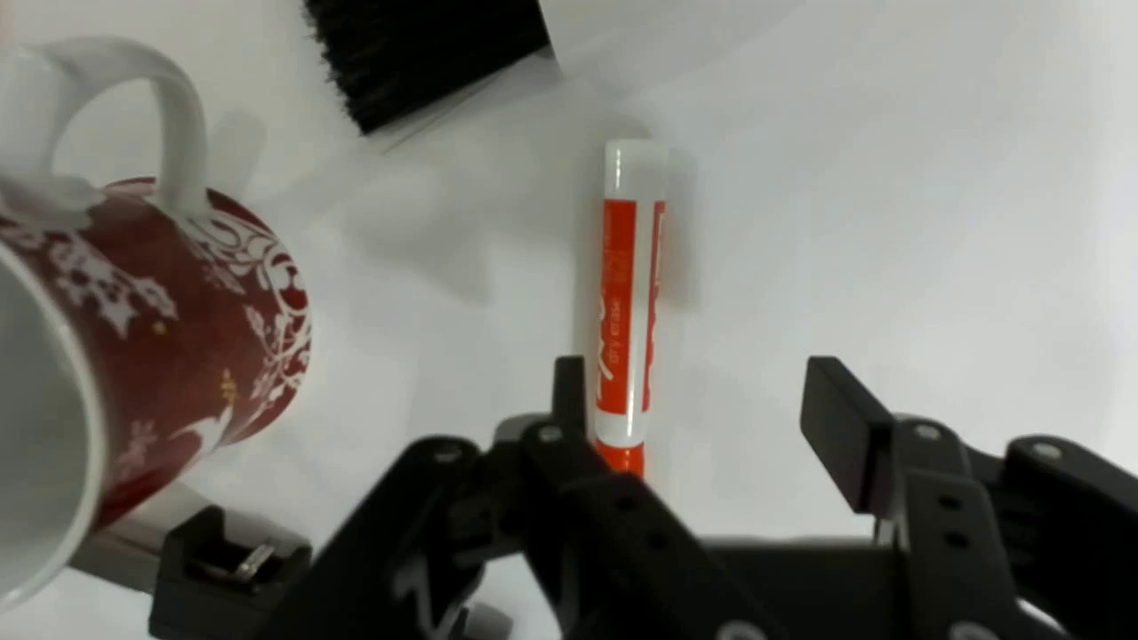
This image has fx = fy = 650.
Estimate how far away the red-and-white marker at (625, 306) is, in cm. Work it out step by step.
Actual span ~ 1.6 cm
Endpoints: (600, 306), (655, 308)
Apparent span = sqrt((655 - 600)**2 + (308 - 306)**2) = 55 px
Distance = focal length * actual span / apparent span = 650 * 1.6 / 55 = 18.9 cm
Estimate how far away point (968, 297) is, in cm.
20.3
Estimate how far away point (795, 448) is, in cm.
21.6
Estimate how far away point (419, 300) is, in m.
0.211
